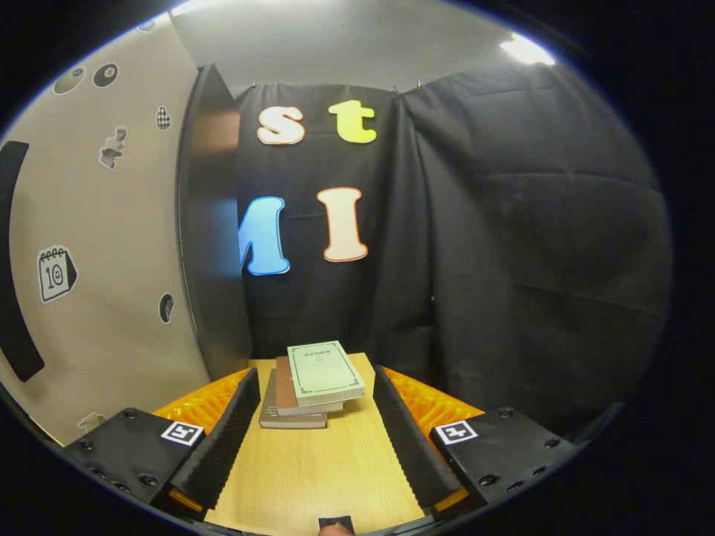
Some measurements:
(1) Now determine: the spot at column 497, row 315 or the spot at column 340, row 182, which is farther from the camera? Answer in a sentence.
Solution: Comparing the spot at column 497, row 315 with the spot at column 340, row 182, the object at greater depth is the spot at column 340, row 182.
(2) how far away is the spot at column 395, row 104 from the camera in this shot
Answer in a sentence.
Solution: From the lens, the spot at column 395, row 104 is about 32.9 in away.
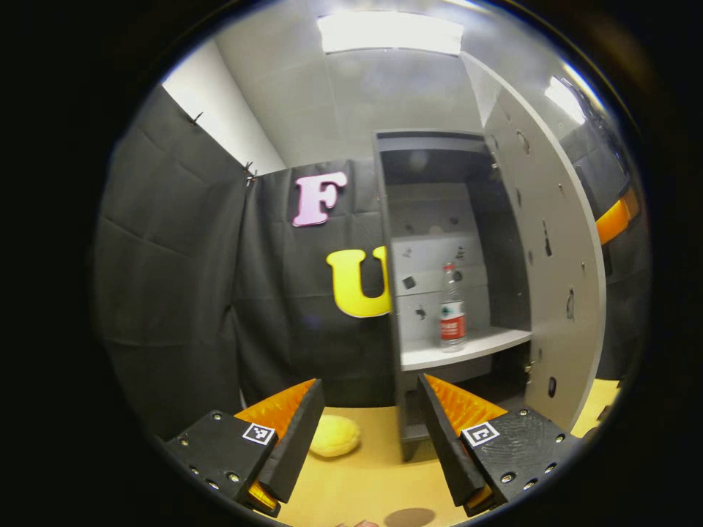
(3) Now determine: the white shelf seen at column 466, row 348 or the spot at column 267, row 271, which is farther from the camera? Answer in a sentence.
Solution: Comparing the white shelf seen at column 466, row 348 with the spot at column 267, row 271, the object at greater depth is the spot at column 267, row 271.
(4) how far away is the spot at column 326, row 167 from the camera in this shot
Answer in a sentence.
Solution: From the lens, the spot at column 326, row 167 is about 49.1 in away.
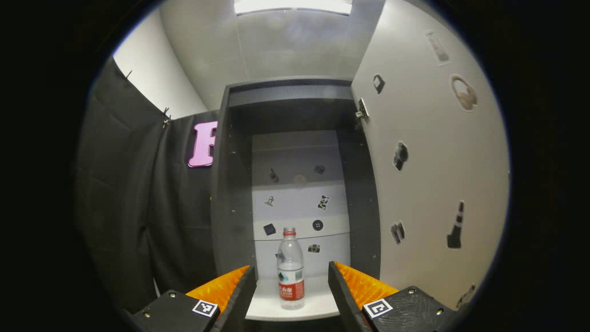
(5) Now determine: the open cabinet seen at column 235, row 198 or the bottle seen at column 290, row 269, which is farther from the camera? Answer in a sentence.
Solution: Comparing the open cabinet seen at column 235, row 198 with the bottle seen at column 290, row 269, the object at greater depth is the open cabinet.
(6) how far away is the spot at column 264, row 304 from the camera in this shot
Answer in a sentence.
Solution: From the lens, the spot at column 264, row 304 is about 12.5 in away.
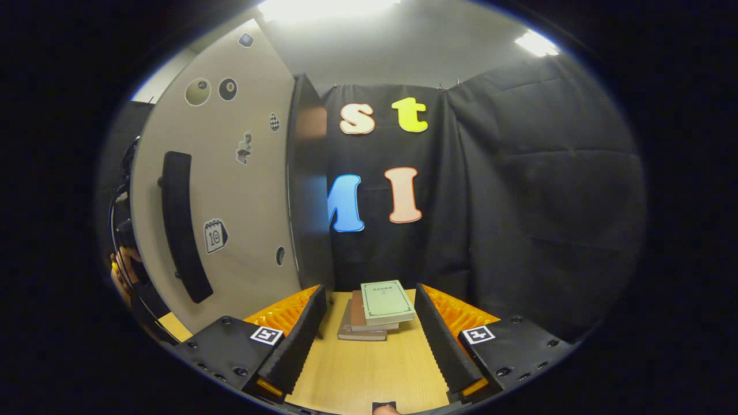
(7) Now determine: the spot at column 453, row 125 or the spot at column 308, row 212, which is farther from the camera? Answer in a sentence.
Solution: Comparing the spot at column 453, row 125 with the spot at column 308, row 212, the object at greater depth is the spot at column 453, row 125.
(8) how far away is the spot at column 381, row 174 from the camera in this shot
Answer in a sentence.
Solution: From the lens, the spot at column 381, row 174 is about 34.4 in away.
